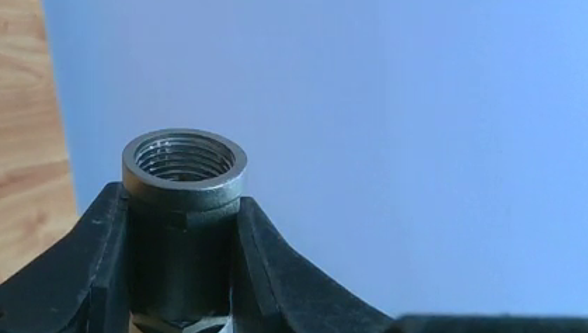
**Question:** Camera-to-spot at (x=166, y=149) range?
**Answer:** 0.134m

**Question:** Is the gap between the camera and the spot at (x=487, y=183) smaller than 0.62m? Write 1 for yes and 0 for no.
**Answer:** 0

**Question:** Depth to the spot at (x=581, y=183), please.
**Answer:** 0.795m

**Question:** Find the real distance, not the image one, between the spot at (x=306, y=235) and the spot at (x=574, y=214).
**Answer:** 0.323m

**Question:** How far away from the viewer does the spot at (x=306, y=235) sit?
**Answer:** 0.837m

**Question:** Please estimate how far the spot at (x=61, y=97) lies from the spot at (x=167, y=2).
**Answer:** 0.205m

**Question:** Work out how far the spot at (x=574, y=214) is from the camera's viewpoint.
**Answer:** 0.801m

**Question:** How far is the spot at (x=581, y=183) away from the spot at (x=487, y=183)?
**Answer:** 0.104m

